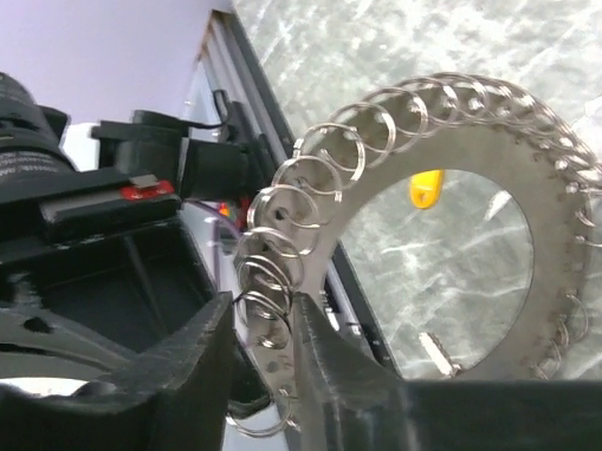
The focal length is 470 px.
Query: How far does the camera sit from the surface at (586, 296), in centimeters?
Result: 19.2 cm
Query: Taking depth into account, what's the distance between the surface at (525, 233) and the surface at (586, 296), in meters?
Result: 0.038 m
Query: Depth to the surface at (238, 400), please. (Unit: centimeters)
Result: 15.5 cm
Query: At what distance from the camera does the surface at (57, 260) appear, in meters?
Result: 0.160 m
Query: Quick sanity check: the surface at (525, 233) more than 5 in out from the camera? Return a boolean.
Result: true
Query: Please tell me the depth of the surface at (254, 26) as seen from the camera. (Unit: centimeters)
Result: 52.8 cm
